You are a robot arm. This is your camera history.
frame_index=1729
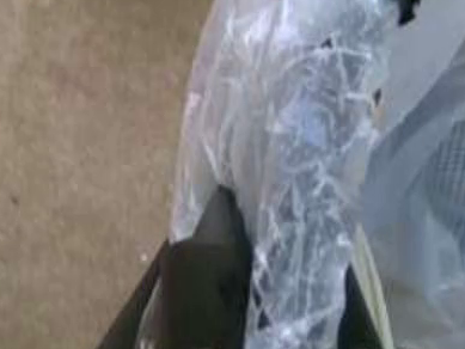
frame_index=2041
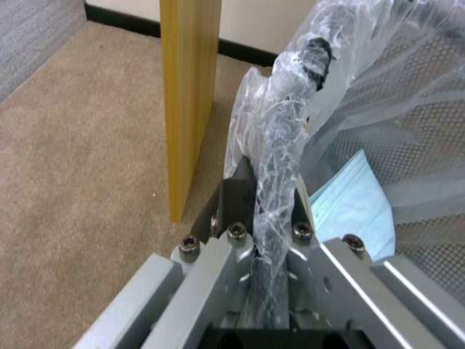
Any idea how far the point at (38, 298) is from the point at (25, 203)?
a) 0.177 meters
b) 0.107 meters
a)

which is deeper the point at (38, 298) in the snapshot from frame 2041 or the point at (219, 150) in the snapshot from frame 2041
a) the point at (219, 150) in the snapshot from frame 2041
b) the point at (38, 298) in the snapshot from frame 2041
a)

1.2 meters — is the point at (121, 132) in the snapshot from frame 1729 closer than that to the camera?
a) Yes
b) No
a)

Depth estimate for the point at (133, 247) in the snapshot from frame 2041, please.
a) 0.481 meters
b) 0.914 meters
a)

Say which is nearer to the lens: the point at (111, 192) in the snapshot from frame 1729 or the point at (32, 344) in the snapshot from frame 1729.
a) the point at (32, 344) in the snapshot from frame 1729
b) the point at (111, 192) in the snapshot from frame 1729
a)

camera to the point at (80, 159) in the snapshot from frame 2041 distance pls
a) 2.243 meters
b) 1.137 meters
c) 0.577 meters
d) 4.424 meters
c)

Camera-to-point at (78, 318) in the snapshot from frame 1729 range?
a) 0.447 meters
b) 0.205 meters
a)

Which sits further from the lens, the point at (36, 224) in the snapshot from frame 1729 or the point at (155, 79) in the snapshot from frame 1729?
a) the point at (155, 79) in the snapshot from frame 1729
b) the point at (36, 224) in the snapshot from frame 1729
a)

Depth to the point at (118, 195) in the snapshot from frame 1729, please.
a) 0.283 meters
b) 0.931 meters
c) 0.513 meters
c)

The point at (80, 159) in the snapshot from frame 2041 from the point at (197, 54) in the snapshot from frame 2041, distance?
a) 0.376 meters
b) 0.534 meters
a)

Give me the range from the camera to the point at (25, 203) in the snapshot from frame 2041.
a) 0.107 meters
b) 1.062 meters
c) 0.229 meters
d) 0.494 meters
d)

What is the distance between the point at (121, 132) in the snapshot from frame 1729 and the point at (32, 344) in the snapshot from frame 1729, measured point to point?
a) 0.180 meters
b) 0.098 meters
a)

